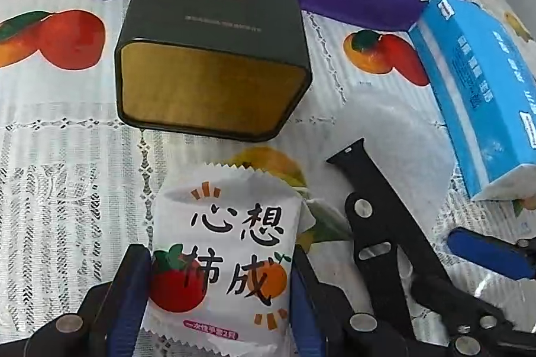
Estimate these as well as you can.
Out of the dark green box seen at (212, 56) and the snack packet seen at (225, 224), which is bigger in real life?
(1) the dark green box
(2) the snack packet
1
For moving the snack packet to the dark green box seen at (212, 56), state the direction in the image: up or down.
(1) up
(2) down
1
